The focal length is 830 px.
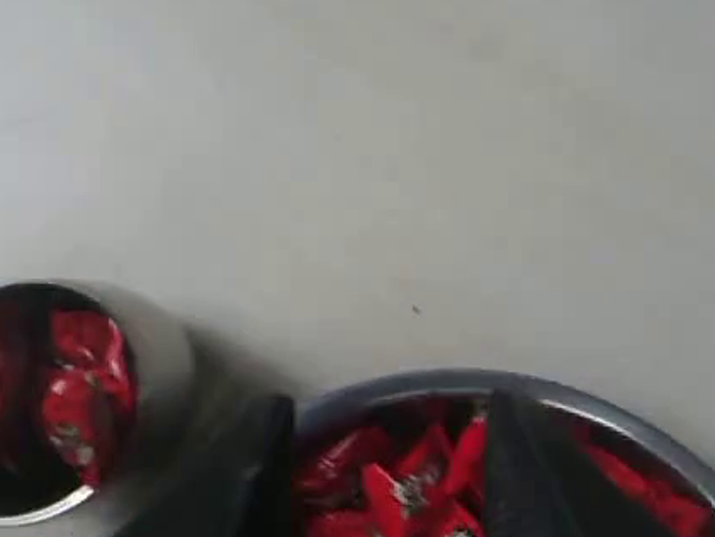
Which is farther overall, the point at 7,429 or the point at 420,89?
the point at 420,89

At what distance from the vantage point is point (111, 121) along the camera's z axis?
12.69 inches

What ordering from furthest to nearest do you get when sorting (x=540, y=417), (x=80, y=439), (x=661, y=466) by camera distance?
(x=661, y=466), (x=80, y=439), (x=540, y=417)

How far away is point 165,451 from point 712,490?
0.569 ft

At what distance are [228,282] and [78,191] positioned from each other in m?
0.066

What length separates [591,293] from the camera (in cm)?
30.8

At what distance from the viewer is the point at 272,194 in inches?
12.48

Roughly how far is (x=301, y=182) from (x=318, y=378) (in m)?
0.073

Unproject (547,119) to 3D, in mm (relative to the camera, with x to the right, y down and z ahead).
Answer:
(73, -57, 318)

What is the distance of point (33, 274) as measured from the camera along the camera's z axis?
31.4 cm

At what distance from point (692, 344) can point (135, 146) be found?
0.220m

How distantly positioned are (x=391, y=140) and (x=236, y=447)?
9.14 inches

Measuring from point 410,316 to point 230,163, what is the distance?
9.0 centimetres

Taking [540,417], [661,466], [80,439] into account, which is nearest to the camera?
[540,417]

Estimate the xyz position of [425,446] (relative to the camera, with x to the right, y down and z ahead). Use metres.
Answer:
(0.023, 0.061, 0.289)

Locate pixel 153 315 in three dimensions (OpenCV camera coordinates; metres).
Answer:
(-0.063, 0.014, 0.265)

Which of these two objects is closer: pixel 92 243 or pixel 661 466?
pixel 661 466

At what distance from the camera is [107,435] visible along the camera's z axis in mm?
229

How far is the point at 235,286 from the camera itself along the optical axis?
0.312 m

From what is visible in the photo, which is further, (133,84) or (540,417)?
(133,84)

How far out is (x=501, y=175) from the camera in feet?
1.035

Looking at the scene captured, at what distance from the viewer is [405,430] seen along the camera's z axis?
289mm

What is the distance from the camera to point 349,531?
0.917 ft
